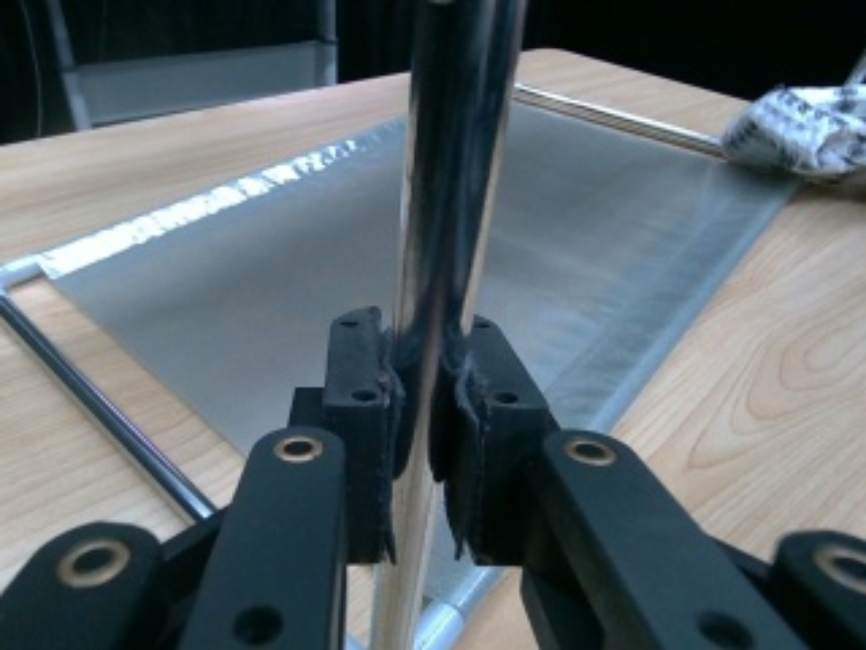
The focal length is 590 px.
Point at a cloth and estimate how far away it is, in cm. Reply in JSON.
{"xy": [832, 134], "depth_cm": 38.9}
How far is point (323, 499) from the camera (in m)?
0.063
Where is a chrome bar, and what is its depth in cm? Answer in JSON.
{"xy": [469, 31], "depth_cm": 6.4}
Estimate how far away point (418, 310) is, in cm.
8.3
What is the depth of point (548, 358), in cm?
26.5
